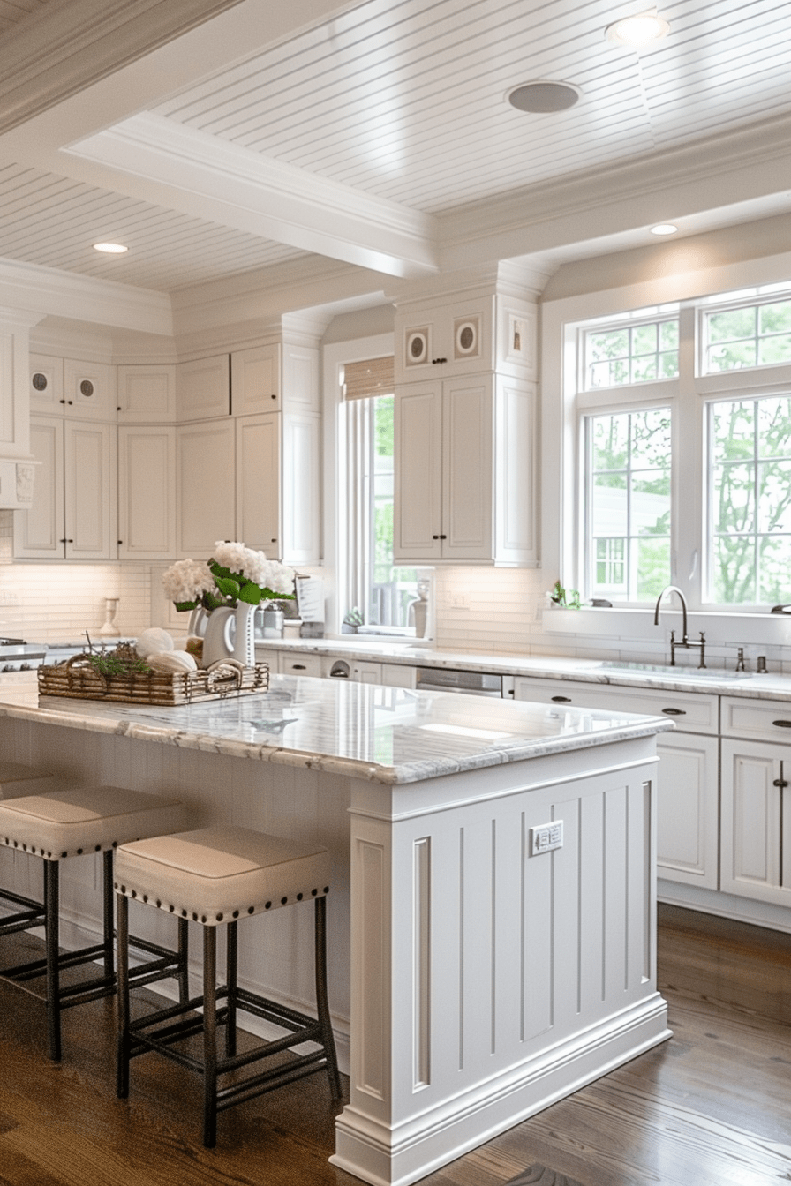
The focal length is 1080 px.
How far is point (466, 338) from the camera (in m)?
5.371
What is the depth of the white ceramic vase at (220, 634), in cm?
370.1
